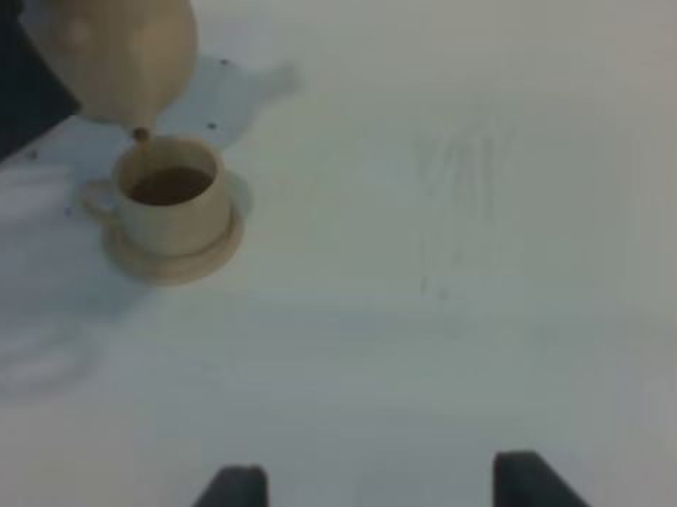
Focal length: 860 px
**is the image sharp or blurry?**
soft and somewhat blurry

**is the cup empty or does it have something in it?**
has dark liquid in it

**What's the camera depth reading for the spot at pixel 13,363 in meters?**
0.413 m

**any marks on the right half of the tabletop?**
Yes, there are faint grey vertical streaks and smudges on it.

